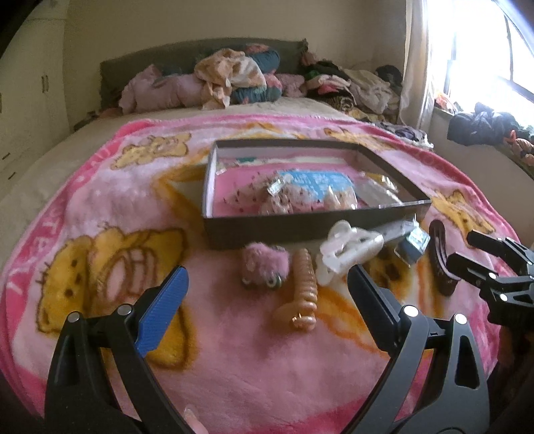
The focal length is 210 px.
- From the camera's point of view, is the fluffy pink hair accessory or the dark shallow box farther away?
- It would be the dark shallow box.
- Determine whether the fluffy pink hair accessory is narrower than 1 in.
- No
